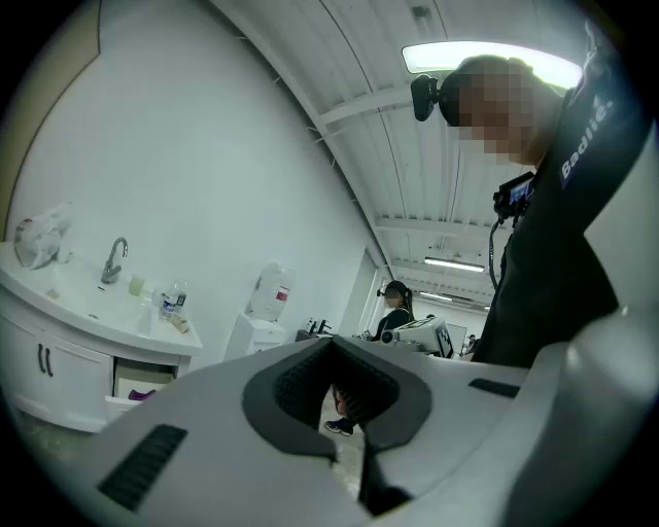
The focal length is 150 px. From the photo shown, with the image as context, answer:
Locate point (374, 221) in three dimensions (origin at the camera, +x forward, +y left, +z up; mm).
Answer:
(2694, -790, 742)

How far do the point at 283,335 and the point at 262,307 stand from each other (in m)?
0.284

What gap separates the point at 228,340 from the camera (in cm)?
104.0

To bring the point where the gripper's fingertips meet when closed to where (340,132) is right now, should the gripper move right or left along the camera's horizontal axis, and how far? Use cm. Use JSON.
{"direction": "right", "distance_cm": 9.6}

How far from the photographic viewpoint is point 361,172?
1.990 m

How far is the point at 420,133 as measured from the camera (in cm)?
119.2

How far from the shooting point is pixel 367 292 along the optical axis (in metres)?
3.690

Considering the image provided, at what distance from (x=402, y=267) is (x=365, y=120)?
3.531 meters

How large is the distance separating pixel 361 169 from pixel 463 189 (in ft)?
4.592

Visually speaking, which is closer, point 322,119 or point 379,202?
point 322,119

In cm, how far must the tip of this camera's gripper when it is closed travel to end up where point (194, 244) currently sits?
112.6

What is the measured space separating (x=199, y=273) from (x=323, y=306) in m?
1.542

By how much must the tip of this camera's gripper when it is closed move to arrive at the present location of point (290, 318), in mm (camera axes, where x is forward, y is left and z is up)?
(1487, 435, -550)

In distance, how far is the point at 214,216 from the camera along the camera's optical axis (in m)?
0.879

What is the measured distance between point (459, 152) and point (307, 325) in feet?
8.731

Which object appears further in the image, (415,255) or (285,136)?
(415,255)

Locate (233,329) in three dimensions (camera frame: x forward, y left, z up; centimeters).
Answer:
(107.1, 77.8, -53.9)

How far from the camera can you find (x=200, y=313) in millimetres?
862

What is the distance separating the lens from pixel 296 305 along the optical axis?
5.375 ft

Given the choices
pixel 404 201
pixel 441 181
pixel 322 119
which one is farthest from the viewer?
pixel 404 201

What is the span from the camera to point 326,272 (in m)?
2.026

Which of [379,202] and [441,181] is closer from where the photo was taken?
[441,181]

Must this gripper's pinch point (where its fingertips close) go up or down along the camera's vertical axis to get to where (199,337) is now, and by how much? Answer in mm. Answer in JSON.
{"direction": "down", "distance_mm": 478}

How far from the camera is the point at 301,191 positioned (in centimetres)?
146.7

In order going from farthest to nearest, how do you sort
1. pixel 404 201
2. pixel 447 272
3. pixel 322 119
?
pixel 447 272 > pixel 404 201 > pixel 322 119

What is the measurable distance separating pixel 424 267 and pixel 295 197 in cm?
367.0

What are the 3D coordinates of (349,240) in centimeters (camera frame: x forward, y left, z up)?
(242.0, -30.2, 35.7)
